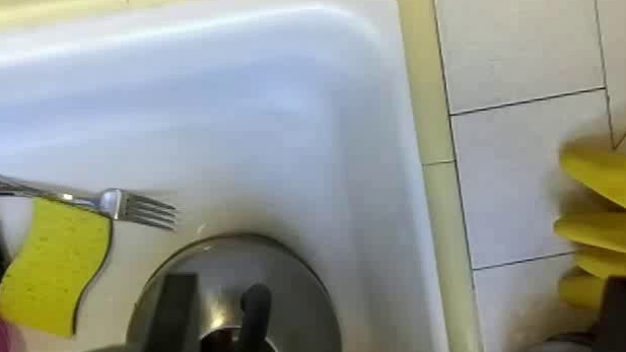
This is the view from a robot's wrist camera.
How far apart are point (16,328) and point (152,103) in real space, point to point? A rough figure will do.

0.24 meters

How far apart are point (178,169) and point (38,278) in real space, point to point? A rough figure will do.

0.16 meters

How far apart are point (66,199) and point (527,307) in real space, point to point? A rough figure will do.

0.39 meters

Please determine whether point (178,169) is closer to the camera than point (527,307). True or false?

false

